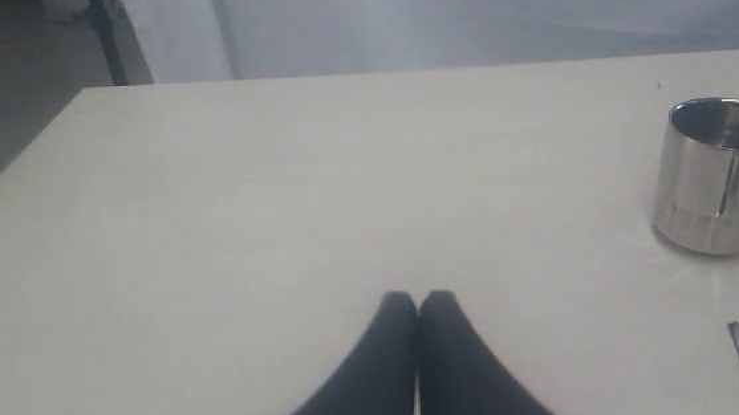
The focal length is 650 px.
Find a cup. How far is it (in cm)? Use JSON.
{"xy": [726, 190], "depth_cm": 38.0}
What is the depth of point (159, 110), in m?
0.648
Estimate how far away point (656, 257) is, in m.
0.411
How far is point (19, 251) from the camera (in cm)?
46.3
